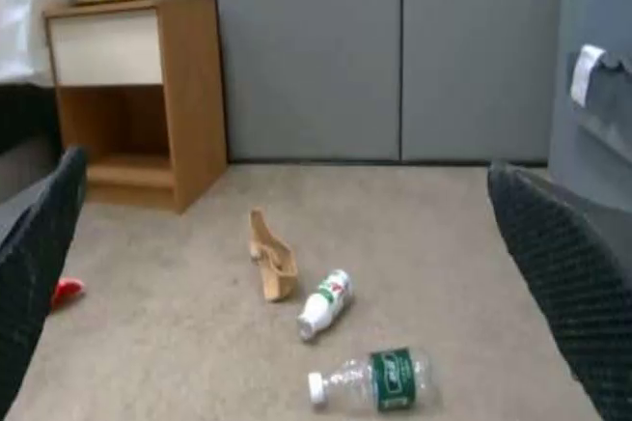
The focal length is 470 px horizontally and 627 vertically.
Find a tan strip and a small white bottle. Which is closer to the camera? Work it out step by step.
Tan strip: at (274, 270), depth ~ 90.0 cm
Small white bottle: at (325, 303), depth ~ 77.7 cm
Compare the depths: 77.7 < 90.0
Closer: small white bottle
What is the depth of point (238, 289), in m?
0.917
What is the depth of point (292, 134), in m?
1.498
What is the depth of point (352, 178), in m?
1.380
